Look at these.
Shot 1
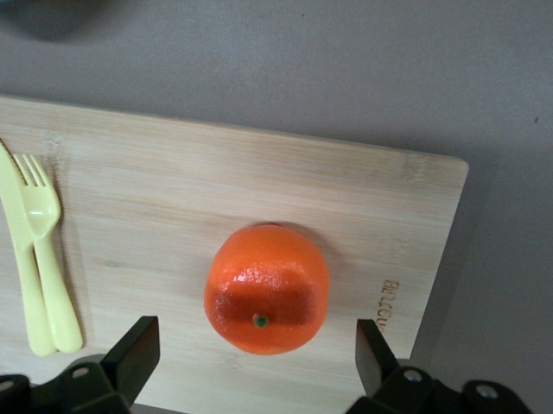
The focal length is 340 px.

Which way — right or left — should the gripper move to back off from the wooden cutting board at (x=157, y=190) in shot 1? right
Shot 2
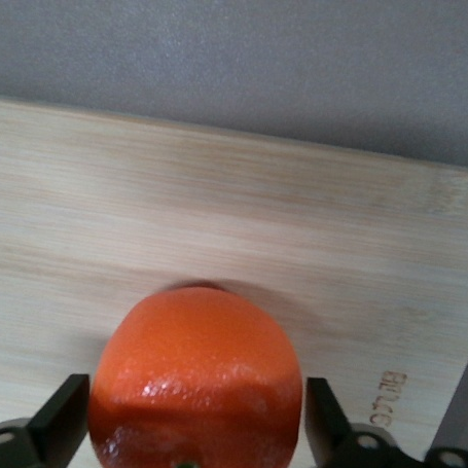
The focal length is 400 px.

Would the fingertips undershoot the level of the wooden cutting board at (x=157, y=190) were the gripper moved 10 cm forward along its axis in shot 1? no
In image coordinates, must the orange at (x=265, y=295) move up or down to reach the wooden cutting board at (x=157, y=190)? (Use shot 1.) up
